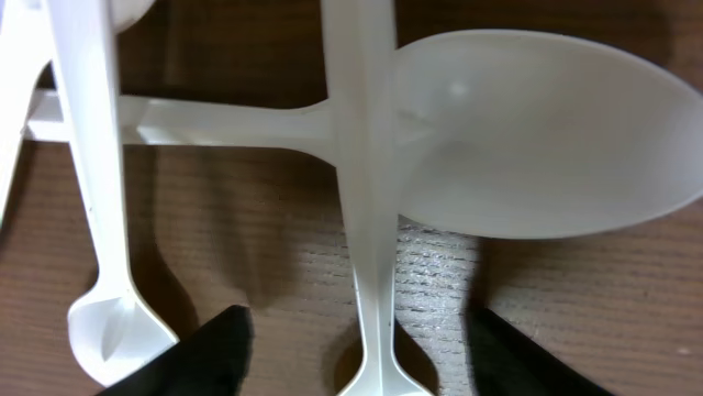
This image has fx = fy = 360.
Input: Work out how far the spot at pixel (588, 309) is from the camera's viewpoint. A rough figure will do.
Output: Around 0.09 meters.
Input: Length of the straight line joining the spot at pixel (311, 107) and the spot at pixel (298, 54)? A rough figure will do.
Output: My estimate is 0.01 meters.
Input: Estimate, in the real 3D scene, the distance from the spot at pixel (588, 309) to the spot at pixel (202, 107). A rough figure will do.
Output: roughly 0.10 meters
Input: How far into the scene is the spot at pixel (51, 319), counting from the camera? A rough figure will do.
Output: Estimated at 0.11 meters.
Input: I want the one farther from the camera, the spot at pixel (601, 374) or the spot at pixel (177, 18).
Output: The spot at pixel (601, 374) is deeper.
